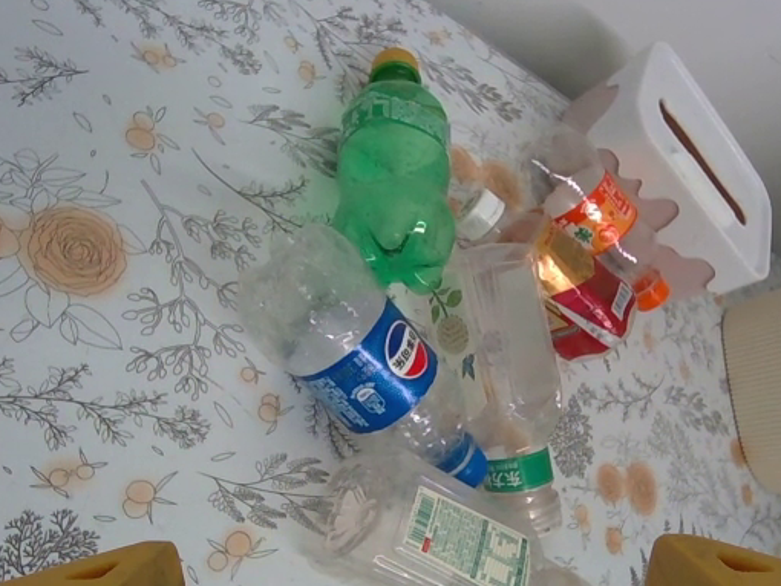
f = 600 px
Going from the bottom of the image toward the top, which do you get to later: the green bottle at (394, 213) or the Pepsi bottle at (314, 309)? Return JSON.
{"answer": "the green bottle"}
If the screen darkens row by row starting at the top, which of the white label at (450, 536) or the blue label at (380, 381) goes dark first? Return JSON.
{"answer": "the blue label"}
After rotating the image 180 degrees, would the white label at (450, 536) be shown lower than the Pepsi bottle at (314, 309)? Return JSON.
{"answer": "no"}
